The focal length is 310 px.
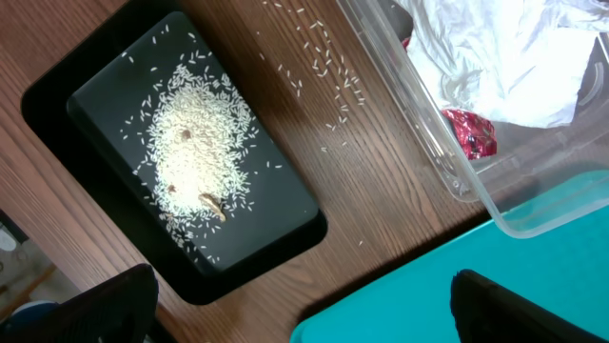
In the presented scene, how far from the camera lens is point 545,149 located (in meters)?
0.299

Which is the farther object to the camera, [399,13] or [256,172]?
[256,172]

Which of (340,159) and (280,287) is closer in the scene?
(340,159)

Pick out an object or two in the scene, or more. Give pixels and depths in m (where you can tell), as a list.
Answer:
- crumpled white napkin [495,57]: 0.231 m
- red wrapper [472,133]: 0.286 m
- clear plastic tub [433,156]

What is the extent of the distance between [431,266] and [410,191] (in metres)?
0.096

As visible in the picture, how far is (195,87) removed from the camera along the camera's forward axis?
304 mm

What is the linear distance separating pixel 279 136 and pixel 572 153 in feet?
0.945

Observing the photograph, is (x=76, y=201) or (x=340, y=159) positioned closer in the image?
(x=340, y=159)

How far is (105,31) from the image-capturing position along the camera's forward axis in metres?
0.267

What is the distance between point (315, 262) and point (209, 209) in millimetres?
135

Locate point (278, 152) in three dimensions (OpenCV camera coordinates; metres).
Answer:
(-0.029, -0.020, 0.321)

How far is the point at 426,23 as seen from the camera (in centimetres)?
23.8

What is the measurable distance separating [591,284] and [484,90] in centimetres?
28.9

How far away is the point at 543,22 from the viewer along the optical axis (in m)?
0.237

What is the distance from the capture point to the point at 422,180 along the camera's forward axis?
0.324 meters

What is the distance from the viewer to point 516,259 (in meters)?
0.344

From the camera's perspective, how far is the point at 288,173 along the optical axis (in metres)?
0.327

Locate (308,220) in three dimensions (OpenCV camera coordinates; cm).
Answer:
(0.3, 5.3, 34.2)
